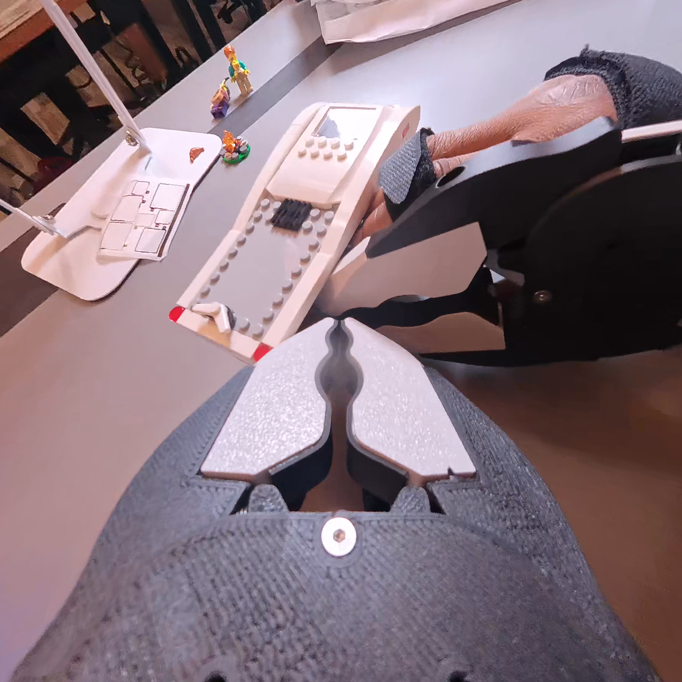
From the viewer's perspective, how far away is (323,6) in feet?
1.23

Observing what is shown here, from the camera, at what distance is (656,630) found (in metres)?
0.12

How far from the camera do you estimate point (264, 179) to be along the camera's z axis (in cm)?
15.4

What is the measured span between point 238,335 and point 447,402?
0.09 metres

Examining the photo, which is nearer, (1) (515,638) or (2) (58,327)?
(1) (515,638)

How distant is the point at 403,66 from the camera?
0.984 ft

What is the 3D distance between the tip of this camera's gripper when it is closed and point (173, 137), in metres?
0.37

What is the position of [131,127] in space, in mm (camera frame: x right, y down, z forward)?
(-230, -235, 315)

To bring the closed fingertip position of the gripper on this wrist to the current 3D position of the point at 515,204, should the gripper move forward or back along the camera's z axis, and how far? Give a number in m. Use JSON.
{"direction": "back", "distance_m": 0.062}

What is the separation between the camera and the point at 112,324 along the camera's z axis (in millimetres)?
256

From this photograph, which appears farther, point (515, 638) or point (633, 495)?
point (633, 495)

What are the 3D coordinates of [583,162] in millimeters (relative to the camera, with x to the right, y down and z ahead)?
(60, -44, 71)

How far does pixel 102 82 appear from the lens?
0.27 metres

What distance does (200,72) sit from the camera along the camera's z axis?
0.40 metres

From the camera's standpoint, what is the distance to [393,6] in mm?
304

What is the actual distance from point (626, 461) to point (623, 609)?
2.40 inches

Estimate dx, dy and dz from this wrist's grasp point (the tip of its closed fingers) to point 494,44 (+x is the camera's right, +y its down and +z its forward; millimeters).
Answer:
(150, -280, 135)

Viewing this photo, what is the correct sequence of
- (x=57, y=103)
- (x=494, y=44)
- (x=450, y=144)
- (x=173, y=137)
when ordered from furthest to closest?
(x=57, y=103) → (x=173, y=137) → (x=494, y=44) → (x=450, y=144)

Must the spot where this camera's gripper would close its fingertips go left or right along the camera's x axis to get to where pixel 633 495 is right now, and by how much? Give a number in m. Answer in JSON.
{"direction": "right", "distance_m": 0.137}

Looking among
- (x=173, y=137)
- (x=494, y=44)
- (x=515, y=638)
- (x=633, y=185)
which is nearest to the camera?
(x=515, y=638)

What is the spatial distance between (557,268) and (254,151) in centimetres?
32.2

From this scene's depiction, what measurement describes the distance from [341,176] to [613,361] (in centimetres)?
17.5

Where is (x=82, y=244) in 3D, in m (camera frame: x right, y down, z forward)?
(-0.275, -0.103, 0.304)

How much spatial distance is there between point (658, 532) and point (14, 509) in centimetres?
38.8

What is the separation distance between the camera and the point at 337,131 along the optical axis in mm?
153

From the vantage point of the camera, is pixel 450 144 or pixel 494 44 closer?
pixel 450 144

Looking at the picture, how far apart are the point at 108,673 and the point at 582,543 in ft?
0.58
